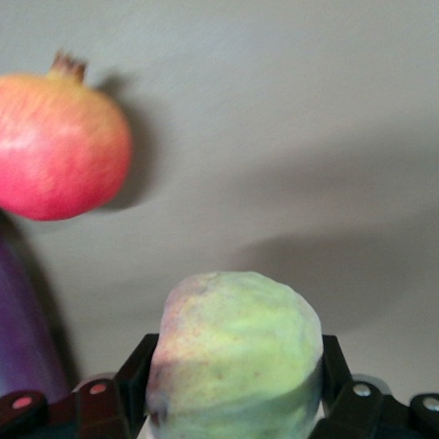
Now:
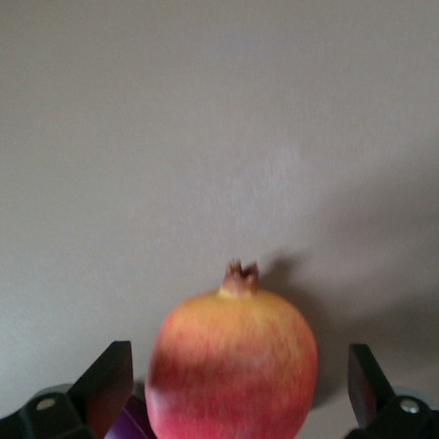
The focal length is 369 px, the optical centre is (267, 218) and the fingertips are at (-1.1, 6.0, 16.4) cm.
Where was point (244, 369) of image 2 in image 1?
[55, 120]
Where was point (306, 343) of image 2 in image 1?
[116, 126]
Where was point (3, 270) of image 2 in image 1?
out of view
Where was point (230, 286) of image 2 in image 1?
[56, 69]
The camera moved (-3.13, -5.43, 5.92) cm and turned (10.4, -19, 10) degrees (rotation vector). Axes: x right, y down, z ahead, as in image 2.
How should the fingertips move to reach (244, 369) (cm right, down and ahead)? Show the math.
Match in image 1: (55, 120)
Lens distortion: small
Corrected for the turn = (55, 120) rotated by (-10.4, 19, -10) degrees = (193, 220)
Parallax in y = 220 - 369 = -149 px
Pixels from centre = 220 - 218 = 2 px
Depth = (focal length · move down - pixels from centre · move ahead) / parallax = (369 · (-5.43) - 2 · 5.92) / (-149) = (-2003.67 - 11.84) / (-149) = -2015.51 / (-149) = 13.5 cm
Right of the camera = (x - centre x) · depth / focal length = (244 - 267) · 13.5 / 369 = -0.8 cm
Down from the camera = (y - centre y) · depth / focal length = (369 - 218) · 13.5 / 369 = 5.5 cm
From the fingertips = (right, down, depth) - fingertips = (-0.8, 5.5, 13.5) - (-1.1, 6.0, 16.4) = (0.3, -0.5, -2.9) cm
Would the fingertips close on that exact spot? maybe
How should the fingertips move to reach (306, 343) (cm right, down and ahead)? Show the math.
Match in image 1: (116, 126)
Lens distortion: small
Corrected for the turn = (116, 126) rotated by (-10.4, 19, -10) degrees = (241, 214)
Parallax in y = 214 - 343 = -129 px
Pixels from centre = 214 - 218 = -4 px
Depth = (focal length · move down - pixels from centre · move ahead) / parallax = (369 · (-5.43) - (-4) · 5.92) / (-129) = (-2003.67 - (-23.68)) / (-129) = -1979.99 / (-129) = 15.3 cm
Right of the camera = (x - centre x) · depth / focal length = (306 - 267) · 15.3 / 369 = 1.6 cm
Down from the camera = (y - centre y) · depth / focal length = (343 - 218) · 15.3 / 369 = 5.2 cm
From the fingertips = (right, down, depth) - fingertips = (1.6, 5.2, 15.3) - (-1.1, 6.0, 16.4) = (2.7, -0.8, -1.1) cm
Would the fingertips close on that exact spot? maybe
